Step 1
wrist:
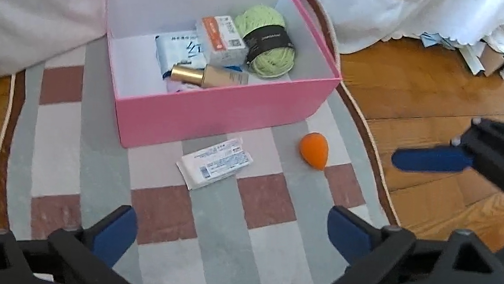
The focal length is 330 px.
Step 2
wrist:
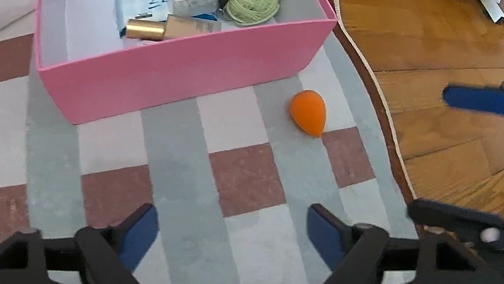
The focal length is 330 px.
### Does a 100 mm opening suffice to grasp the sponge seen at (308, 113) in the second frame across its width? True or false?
true

